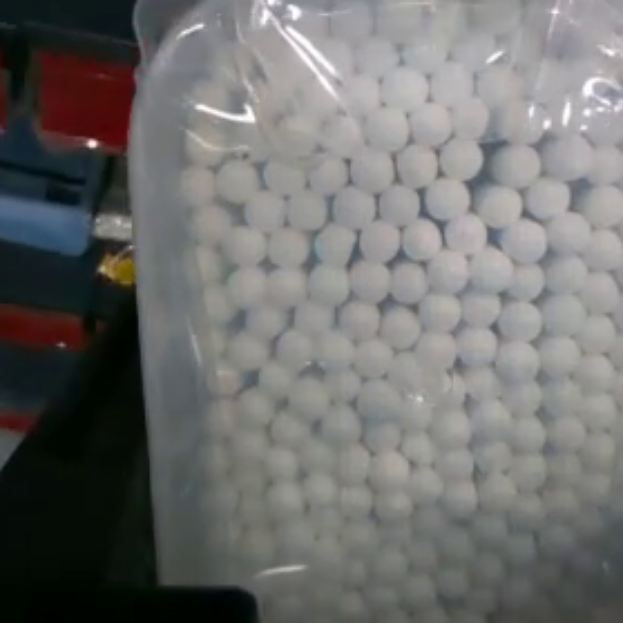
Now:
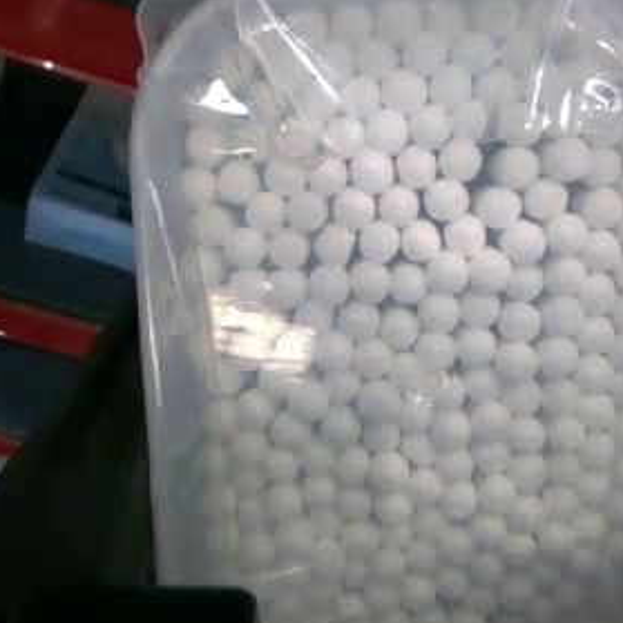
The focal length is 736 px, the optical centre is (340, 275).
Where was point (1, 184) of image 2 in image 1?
out of view
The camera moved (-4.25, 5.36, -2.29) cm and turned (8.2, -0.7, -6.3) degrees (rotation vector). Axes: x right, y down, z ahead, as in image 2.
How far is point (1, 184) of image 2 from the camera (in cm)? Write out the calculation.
In image 1: out of view, so can't triangulate
Depth by eye ≈ 71.6 cm
